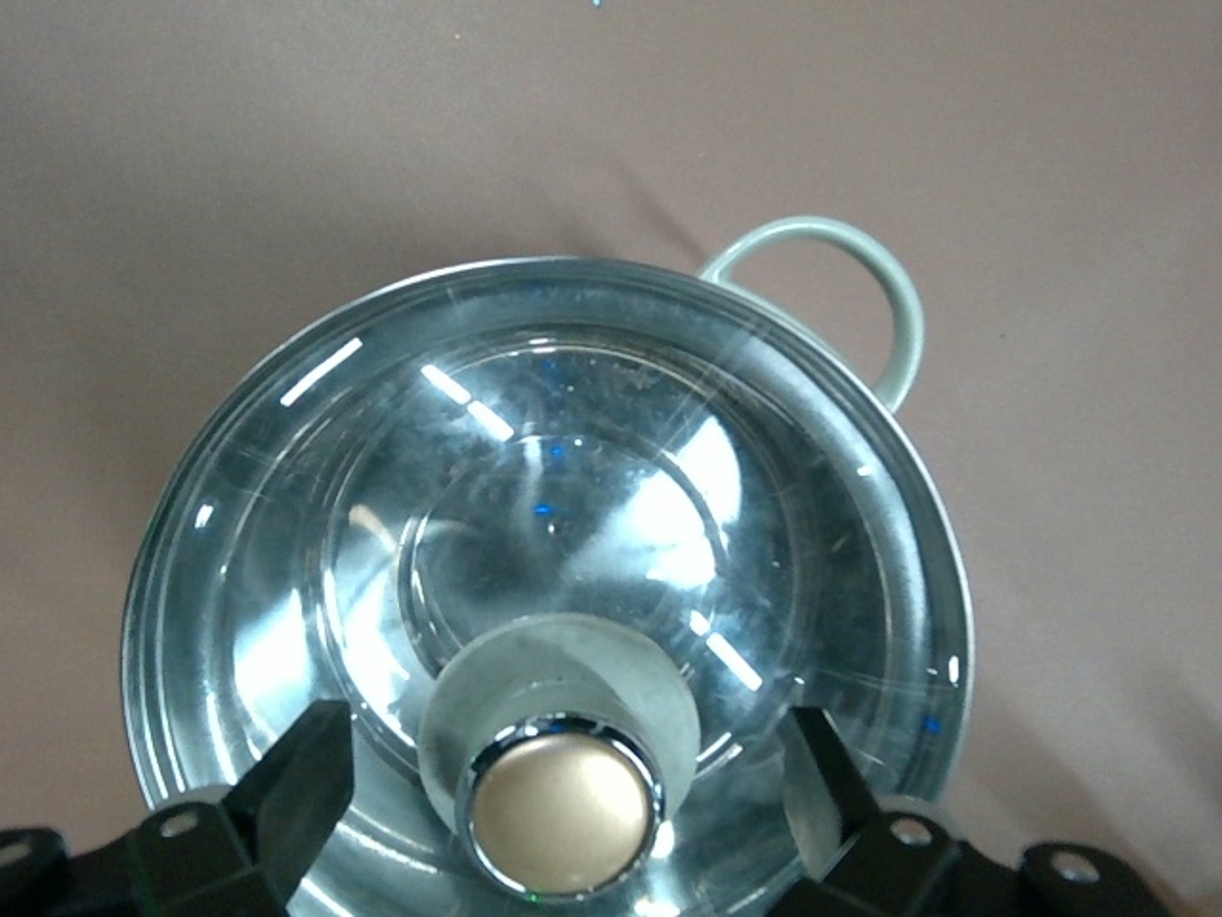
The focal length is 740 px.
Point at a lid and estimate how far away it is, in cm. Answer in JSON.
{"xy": [503, 444], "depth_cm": 29.8}
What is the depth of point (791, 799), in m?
0.145
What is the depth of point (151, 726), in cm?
20.3
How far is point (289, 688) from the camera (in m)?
0.249
